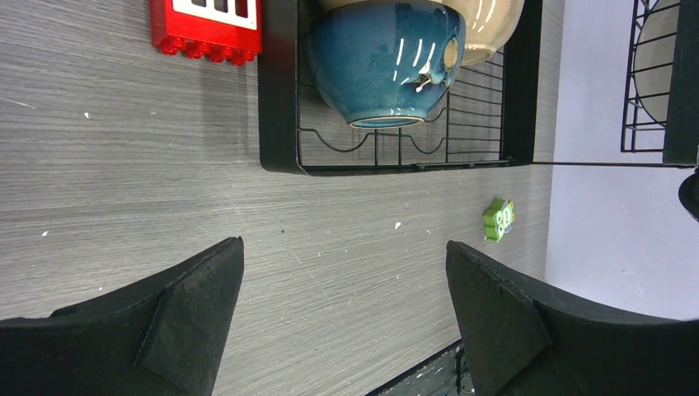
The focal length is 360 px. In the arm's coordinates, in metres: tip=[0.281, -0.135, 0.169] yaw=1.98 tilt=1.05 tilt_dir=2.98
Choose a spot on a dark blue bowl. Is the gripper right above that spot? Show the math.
Dark blue bowl: at (384, 45)
Spot straight below the gripper: (201, 216)
Gap right in the image ~ 0.073 m
Gap up in the image ~ 0.111 m
Image right, in the arm's axes = (cos(yaw), sin(yaw)) = (cos(1.98), sin(1.98)) = (-0.398, 0.917)
Image up, in the arm's axes = (-sin(yaw), cos(yaw)) = (-0.917, -0.398)
Move = gap right * image right + gap up * image up = 0.073 * (-0.398, 0.917) + 0.111 * (-0.917, -0.398) = (-0.131, 0.023) m
Target = tip + move = (0.281, -0.135) + (-0.131, 0.023) = (0.150, -0.112) m
Length of the move = sqrt((-0.131)**2 + 0.023**2) = 0.133 m
Lined up (within 0.02 m)? 0.133 >= 0.02, so no
